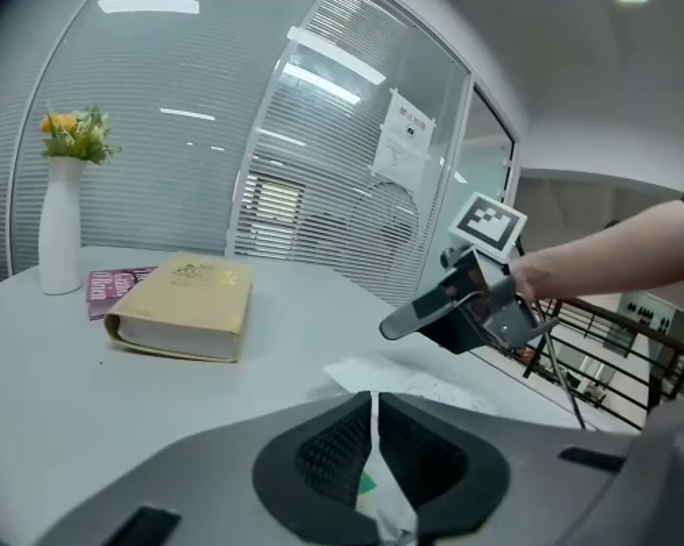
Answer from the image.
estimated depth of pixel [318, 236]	36.9 in
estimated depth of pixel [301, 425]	2.5 in
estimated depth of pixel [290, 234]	34.7 in
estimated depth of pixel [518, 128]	56.7 in
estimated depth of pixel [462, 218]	7.3 in
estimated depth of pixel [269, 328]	12.6 in
